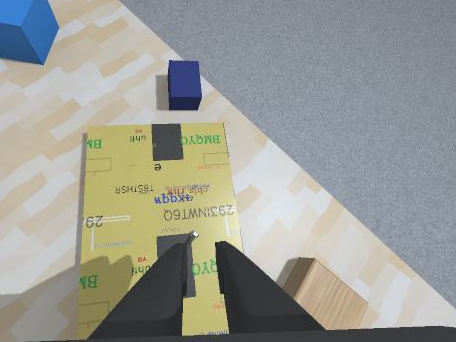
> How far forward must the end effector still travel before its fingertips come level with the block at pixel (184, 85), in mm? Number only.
160
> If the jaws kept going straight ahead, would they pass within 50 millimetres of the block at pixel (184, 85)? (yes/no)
No
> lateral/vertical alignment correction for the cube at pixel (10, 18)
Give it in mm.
176 to the left and 151 up
